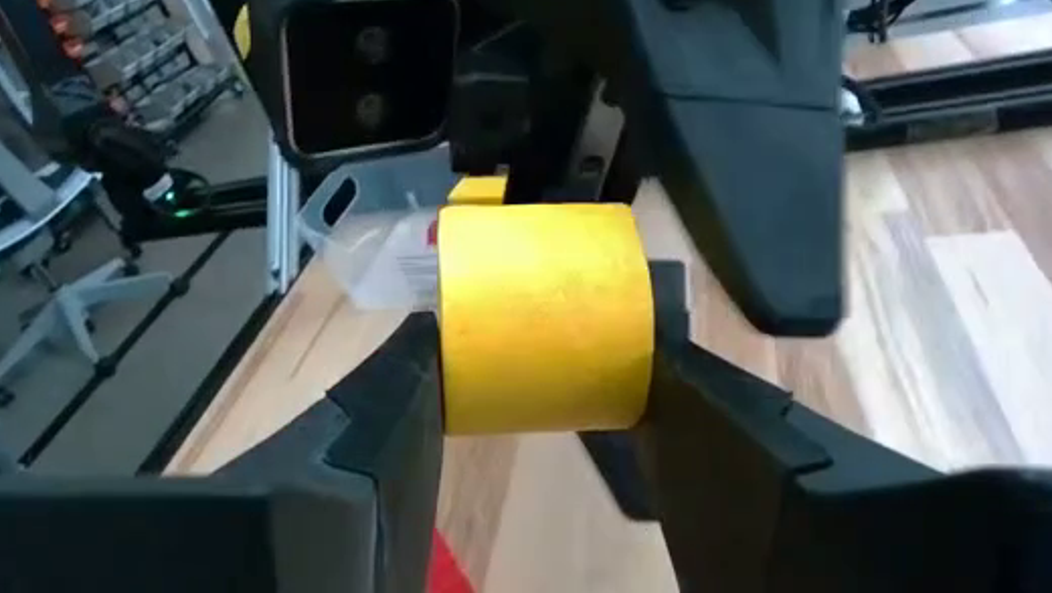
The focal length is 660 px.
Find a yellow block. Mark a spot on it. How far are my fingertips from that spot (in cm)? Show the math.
Where the fingertips would meet: at (542, 346), depth ≈ 10.9 cm
Yellow block: at (543, 268), depth ≈ 9.3 cm
Forward = object depth − fingertip depth = 9.3 − 10.9 = -1.6 cm
Right of the fingertips ≈ -0.2 cm
Down from the fingertips ≈ -1.4 cm
Total distance = √(forward² + right² + down²) = √((-1.6)² + (-0.2)² + (-1.4)²) = 2.1 cm
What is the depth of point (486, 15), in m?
0.152
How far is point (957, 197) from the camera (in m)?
0.397
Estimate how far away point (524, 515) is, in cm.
31.3
